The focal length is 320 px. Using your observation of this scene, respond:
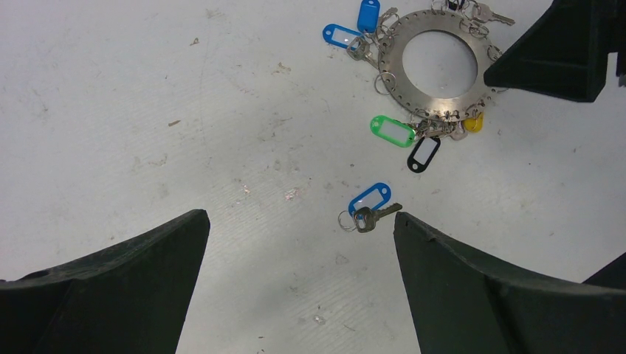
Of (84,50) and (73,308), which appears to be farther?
(84,50)

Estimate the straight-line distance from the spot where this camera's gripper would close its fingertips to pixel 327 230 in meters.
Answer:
0.17

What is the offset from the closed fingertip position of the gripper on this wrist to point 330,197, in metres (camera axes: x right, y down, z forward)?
(0.024, -0.001, 0.171)

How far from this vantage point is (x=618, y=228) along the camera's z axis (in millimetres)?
341

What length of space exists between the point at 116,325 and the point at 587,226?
43.2 cm

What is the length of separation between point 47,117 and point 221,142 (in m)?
0.17

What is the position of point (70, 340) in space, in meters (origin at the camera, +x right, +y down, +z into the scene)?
(-0.051, 0.034, 0.066)

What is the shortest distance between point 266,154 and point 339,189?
8.1cm

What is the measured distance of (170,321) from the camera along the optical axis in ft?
0.37

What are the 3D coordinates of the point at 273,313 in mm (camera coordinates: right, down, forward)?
(-35, 124, 297)

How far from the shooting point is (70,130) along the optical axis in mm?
310

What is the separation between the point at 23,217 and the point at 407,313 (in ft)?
1.22

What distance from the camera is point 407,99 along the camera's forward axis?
1.128 feet

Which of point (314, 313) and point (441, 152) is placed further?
point (441, 152)

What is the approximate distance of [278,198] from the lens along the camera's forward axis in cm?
31.6

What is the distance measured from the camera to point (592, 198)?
1.132 ft

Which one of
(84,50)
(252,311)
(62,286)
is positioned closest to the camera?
(62,286)

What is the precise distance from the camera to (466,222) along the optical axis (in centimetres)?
32.8

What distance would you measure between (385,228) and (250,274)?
139mm

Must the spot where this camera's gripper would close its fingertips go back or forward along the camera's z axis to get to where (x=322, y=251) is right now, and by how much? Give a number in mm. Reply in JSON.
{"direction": "forward", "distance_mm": 161}

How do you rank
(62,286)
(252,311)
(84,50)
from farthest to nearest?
(84,50)
(252,311)
(62,286)

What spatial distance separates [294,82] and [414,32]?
153 mm

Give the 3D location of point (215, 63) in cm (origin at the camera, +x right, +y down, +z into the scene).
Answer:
(-10.0, -12.4, 33.5)

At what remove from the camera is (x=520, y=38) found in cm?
21.8

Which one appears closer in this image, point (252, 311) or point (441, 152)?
point (252, 311)

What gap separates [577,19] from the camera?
186 millimetres

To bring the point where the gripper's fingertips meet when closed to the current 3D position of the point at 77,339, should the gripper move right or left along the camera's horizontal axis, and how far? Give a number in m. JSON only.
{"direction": "left", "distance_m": 0.045}
